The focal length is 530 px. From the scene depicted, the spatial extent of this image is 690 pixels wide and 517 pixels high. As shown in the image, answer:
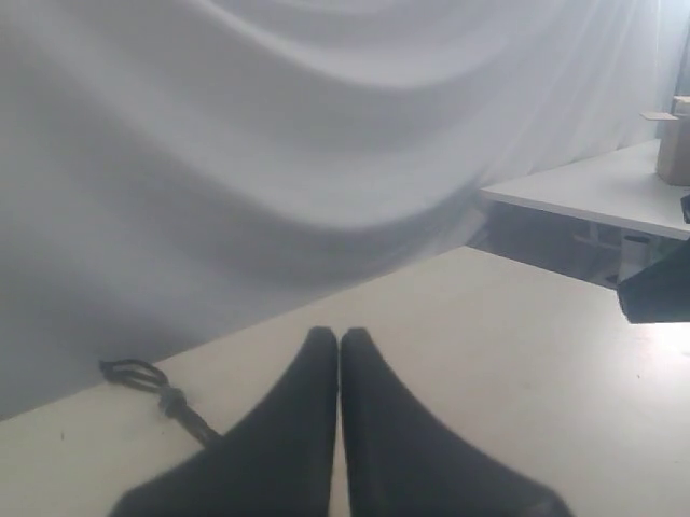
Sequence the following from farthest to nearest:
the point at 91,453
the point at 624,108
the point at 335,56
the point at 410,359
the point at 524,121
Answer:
1. the point at 624,108
2. the point at 524,121
3. the point at 335,56
4. the point at 410,359
5. the point at 91,453

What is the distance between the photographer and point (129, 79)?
0.698 m

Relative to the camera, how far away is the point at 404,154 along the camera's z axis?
104.6 cm

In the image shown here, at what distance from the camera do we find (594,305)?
2.689 feet

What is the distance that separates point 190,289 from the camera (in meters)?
0.862

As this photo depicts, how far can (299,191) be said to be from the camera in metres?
0.913

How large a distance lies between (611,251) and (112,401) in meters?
1.163

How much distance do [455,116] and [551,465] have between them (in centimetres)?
74.6

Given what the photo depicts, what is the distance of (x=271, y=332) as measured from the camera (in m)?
0.759

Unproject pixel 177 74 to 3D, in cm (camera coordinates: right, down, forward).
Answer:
(-22.7, -21.9, 73.0)

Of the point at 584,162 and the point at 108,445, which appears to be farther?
the point at 584,162

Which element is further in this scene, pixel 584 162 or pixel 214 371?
pixel 584 162

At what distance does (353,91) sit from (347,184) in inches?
6.68

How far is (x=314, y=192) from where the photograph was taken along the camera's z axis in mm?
935

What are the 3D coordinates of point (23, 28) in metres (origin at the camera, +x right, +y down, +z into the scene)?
(-0.367, -0.237, 0.614)

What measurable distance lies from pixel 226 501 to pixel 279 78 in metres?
0.815

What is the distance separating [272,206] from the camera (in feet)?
2.909

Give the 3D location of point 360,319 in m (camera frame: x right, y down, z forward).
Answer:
(0.026, 0.125, 0.786)

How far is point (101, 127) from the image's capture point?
2.286ft

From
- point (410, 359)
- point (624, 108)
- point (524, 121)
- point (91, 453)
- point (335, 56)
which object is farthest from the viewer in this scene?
point (624, 108)

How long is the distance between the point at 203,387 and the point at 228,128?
0.377 metres

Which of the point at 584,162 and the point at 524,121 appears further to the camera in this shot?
the point at 584,162

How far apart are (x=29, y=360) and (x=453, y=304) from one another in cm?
61.9
